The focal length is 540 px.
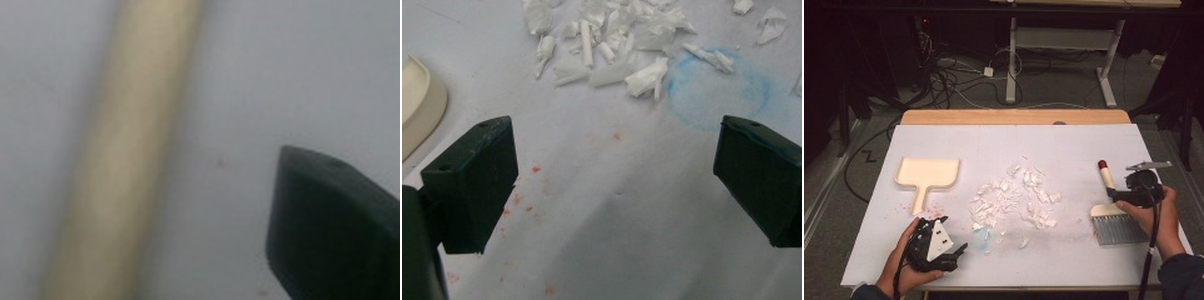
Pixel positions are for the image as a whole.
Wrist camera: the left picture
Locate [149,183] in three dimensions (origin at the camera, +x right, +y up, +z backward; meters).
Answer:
(-0.013, -0.008, -0.134)

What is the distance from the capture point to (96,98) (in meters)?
0.145

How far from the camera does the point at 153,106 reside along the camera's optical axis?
141mm

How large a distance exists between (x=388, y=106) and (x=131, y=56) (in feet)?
0.247

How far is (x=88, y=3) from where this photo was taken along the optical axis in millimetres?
159

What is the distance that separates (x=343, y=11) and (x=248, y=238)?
8.0 cm

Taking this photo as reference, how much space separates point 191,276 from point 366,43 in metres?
0.090

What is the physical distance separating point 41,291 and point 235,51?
88 mm

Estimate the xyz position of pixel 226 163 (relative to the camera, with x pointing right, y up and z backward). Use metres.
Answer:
(0.006, -0.004, -0.149)

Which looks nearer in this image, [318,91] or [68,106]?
[68,106]

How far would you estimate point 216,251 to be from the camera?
139 millimetres

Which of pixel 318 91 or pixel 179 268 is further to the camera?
pixel 318 91

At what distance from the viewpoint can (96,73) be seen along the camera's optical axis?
0.151 metres

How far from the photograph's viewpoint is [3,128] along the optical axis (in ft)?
0.450

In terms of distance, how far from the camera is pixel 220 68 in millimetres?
160

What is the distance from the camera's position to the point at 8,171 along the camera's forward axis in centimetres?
13.3
